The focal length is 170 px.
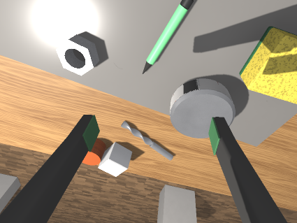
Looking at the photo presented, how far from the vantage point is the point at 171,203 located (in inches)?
60.44

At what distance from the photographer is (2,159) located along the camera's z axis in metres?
1.724

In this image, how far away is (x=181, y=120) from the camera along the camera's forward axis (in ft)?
0.751

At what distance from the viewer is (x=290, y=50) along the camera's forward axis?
151 mm

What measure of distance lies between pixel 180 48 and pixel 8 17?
20.3cm

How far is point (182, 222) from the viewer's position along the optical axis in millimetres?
1441

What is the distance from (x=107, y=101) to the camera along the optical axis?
0.275m

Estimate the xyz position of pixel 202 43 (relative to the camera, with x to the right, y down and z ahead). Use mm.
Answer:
(64, -79, 195)

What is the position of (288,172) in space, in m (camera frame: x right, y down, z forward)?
(0.283, 0.124, 0.327)

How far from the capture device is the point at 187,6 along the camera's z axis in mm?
166

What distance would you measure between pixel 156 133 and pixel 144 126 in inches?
1.05

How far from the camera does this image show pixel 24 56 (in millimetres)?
242

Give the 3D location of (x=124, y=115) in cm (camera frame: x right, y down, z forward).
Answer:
(-3.8, 0.6, 28.8)

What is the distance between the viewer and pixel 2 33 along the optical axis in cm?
22.5
